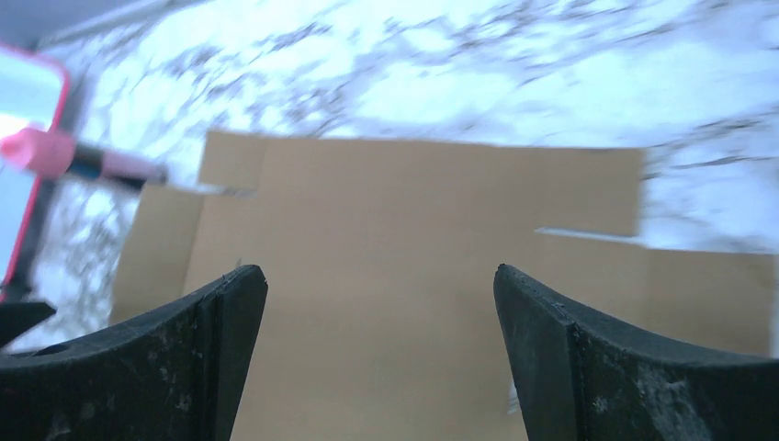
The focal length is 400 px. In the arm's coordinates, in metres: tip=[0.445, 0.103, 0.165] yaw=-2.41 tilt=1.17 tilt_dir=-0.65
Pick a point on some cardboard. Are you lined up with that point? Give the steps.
Cardboard: pixel (379, 225)
Going straight down, the gripper lands at: (470, 298)
Gap right in the image ≈ -0.070 m
Gap up in the image ≈ 0.060 m
Image right, in the arm's axes = (cos(yaw), sin(yaw)) = (cos(-2.41), sin(-2.41)) = (-0.744, -0.668)
Image up, in the arm's axes = (-sin(yaw), cos(yaw)) = (0.668, -0.744)
Move = gap right × image right + gap up × image up = -0.070 × (-0.744, -0.668) + 0.060 × (0.668, -0.744) = (0.092, 0.002) m
Goal = tip + move = (0.445, 0.103) + (0.092, 0.002) = (0.537, 0.105) m
Length of the move = √(0.092² + 0.002²) = 0.092 m
Lined up (within 0.02 m)? 0.092 ≥ 0.02, so no
